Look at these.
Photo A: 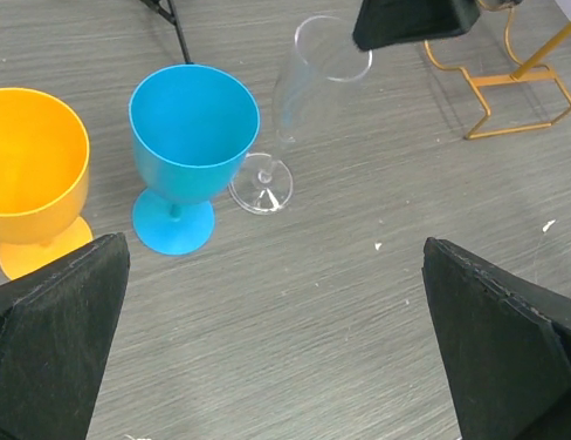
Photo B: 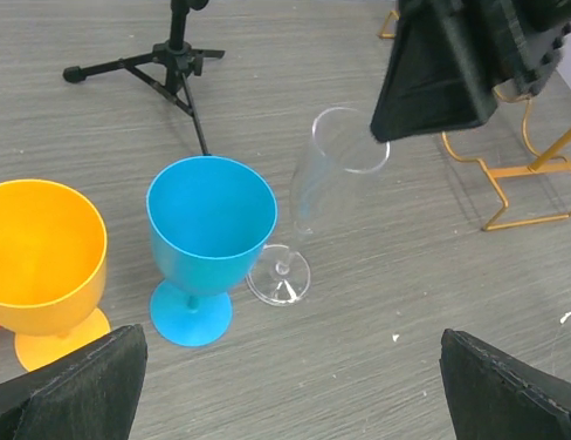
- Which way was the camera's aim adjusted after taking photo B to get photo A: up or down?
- Down.
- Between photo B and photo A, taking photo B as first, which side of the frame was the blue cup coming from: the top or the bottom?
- The bottom.
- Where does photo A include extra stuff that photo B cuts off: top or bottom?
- Bottom.
